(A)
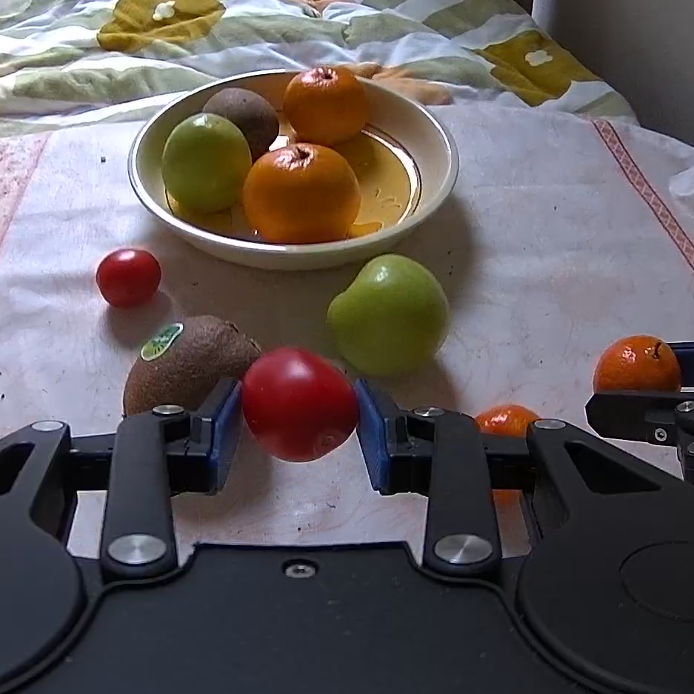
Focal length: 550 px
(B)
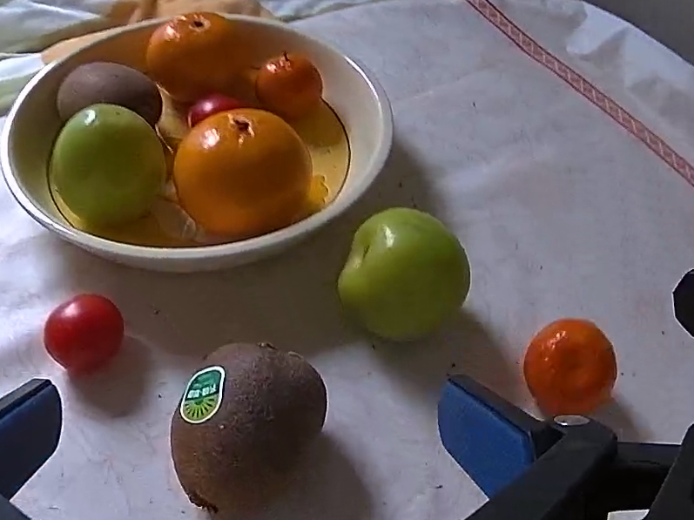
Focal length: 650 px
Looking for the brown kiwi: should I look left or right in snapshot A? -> Left
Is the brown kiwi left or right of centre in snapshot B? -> Left
